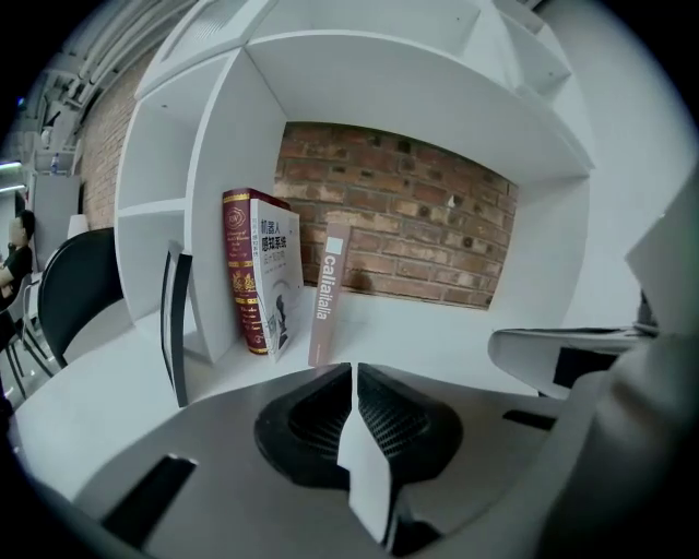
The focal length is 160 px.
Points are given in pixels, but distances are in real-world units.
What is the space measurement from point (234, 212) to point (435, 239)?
19.43 inches

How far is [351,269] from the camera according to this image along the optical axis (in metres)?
0.484

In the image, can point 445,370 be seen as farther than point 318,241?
No

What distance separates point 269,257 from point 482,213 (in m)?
0.608

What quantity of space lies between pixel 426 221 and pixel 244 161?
462 millimetres

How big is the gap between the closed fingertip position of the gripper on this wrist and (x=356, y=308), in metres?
0.327

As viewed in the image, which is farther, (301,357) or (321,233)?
(321,233)

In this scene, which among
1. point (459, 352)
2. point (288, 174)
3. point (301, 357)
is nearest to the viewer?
point (301, 357)

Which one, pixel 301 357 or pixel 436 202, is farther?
pixel 436 202

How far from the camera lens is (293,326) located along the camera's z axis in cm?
34.4

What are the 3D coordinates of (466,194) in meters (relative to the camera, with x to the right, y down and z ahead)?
(0.358, -0.266, 0.412)

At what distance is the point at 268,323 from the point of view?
0.241 m

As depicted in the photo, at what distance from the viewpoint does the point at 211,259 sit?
199 mm

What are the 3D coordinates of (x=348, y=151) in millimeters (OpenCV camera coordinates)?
(-4, -359, 387)

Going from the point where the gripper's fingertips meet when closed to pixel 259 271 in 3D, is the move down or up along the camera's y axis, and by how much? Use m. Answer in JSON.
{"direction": "up", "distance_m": 0.067}

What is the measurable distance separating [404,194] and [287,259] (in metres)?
0.357

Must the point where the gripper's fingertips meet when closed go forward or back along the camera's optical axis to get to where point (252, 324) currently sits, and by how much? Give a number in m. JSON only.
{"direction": "forward", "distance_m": 0.138}

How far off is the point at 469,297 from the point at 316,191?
60.6 cm

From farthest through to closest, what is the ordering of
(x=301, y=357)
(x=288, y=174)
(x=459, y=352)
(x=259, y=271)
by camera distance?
1. (x=288, y=174)
2. (x=459, y=352)
3. (x=301, y=357)
4. (x=259, y=271)

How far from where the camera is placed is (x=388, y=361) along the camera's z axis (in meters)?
0.310

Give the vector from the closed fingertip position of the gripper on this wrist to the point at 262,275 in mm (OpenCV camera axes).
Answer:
(-135, -61, 113)

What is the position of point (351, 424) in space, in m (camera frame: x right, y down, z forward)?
(0.001, 0.193, 0.181)

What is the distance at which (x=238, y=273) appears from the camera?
0.223 metres

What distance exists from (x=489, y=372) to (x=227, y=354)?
55.2 centimetres

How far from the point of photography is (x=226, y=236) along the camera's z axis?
0.209m

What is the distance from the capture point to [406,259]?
1.557 feet

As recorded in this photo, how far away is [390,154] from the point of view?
38.7 centimetres
